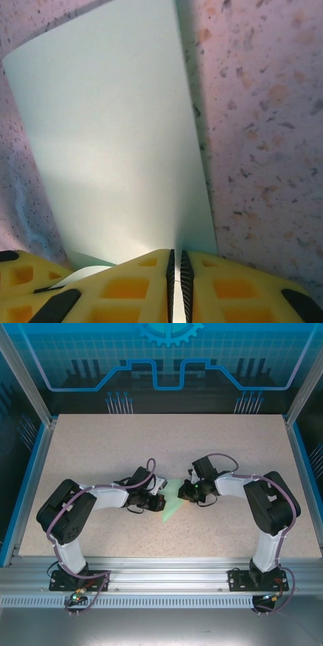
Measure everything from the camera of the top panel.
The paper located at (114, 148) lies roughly 4.8 centimetres from the fingertips.
